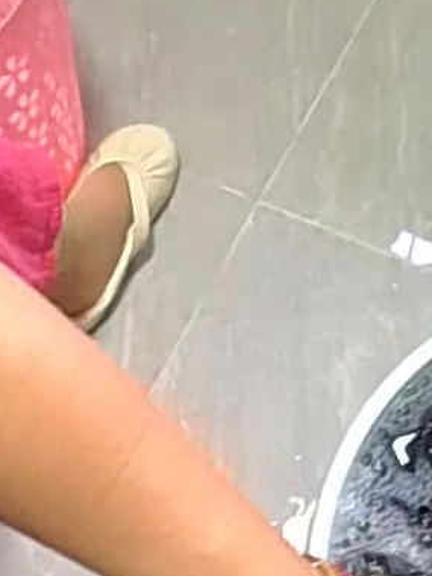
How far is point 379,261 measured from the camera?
0.90 meters

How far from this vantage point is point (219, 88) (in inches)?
40.61

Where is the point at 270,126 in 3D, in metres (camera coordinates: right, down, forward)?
(0.061, -0.173, 1.006)

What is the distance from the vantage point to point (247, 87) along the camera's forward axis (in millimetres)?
1031

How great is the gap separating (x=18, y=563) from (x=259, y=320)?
0.32 metres

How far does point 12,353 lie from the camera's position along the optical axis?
25.2cm

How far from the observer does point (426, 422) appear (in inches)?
18.54

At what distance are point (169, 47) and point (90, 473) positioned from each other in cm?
85.7

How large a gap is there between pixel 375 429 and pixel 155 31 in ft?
2.34

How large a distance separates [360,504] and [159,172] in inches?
21.15

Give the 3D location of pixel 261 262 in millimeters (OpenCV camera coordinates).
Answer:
(47, -24, 921)

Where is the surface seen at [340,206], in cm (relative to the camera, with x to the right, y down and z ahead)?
(13.1, -8.3, 95.4)

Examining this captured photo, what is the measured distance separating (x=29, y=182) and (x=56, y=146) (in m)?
0.20

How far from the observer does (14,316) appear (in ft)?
0.86

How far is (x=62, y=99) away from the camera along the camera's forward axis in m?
0.85

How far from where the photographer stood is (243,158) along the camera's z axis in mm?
988

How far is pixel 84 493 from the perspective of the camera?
26.1cm
